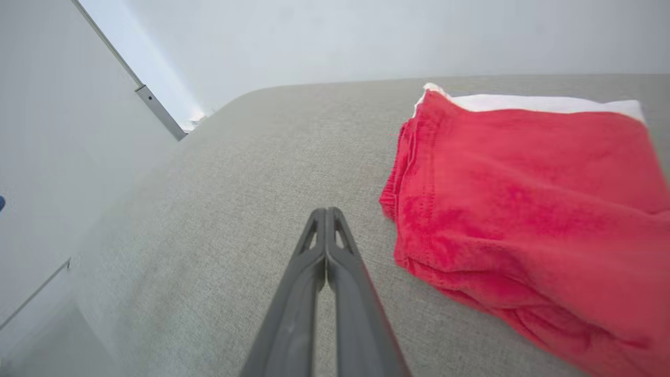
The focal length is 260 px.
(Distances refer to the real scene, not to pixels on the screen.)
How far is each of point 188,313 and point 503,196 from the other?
25.6 centimetres

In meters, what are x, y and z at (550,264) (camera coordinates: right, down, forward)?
(0.085, 0.022, 0.098)

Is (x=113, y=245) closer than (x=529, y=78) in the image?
No

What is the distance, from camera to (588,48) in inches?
14.26

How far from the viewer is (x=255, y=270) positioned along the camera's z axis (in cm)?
21.6

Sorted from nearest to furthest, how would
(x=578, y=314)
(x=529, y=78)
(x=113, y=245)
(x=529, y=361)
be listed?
1. (x=578, y=314)
2. (x=529, y=361)
3. (x=529, y=78)
4. (x=113, y=245)

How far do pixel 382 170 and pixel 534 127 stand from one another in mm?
112

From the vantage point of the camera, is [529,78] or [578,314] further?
[529,78]

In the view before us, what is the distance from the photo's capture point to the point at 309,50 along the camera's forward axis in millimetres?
609

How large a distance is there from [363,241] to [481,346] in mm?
96

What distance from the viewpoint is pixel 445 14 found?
0.43 metres

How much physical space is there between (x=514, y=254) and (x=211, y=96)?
1.12 m

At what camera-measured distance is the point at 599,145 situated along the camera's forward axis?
13.4 centimetres

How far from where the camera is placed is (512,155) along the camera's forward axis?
0.14 metres

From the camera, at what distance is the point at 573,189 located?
123 millimetres

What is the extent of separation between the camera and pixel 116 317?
0.846ft

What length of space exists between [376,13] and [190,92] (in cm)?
85.9

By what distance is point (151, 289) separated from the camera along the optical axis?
260mm

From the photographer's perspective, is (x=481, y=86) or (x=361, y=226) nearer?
(x=361, y=226)

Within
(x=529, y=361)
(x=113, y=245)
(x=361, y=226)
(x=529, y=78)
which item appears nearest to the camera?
(x=529, y=361)

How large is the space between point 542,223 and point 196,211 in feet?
1.04

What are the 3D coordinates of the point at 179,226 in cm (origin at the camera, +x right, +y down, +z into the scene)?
(-18.2, 2.0, 29.6)

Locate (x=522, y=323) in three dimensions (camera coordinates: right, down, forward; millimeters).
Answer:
(88, 54, 117)
